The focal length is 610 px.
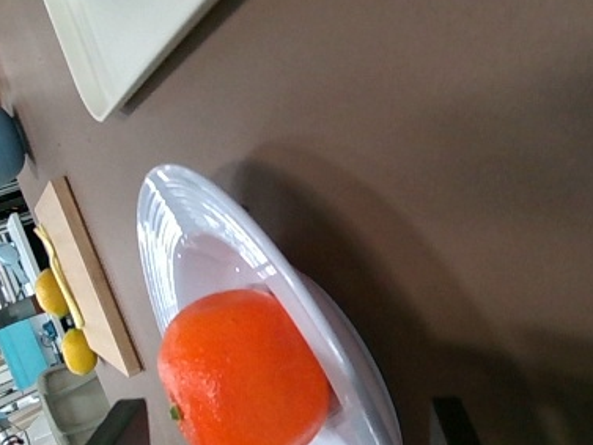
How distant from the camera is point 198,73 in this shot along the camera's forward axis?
0.268 metres

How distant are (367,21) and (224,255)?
0.136m

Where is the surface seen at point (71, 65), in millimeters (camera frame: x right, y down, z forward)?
(-147, -103, 401)

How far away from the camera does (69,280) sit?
34.90 inches

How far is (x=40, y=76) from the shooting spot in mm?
619

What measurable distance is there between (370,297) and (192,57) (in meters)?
0.134

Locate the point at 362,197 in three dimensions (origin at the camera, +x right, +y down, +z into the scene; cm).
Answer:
(2.1, -0.8, 19.3)

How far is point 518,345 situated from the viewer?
0.155 m

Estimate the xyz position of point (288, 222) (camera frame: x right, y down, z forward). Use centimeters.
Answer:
(-0.3, 0.0, 24.5)

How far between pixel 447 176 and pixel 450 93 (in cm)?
2.3

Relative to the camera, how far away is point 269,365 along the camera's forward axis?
0.735 feet

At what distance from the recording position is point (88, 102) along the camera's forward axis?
1.303ft

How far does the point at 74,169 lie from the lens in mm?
627

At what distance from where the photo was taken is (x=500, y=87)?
13.0 cm

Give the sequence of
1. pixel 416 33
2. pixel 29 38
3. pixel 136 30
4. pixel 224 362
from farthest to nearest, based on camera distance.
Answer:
pixel 29 38 > pixel 136 30 > pixel 224 362 > pixel 416 33

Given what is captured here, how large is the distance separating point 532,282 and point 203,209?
121mm

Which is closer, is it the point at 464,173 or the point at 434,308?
the point at 464,173

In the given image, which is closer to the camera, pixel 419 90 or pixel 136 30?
pixel 419 90

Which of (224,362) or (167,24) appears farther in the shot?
(167,24)

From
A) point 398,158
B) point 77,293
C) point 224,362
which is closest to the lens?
point 398,158

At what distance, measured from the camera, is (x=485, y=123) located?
0.138m

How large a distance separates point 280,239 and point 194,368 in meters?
0.064

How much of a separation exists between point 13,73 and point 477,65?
0.770 m
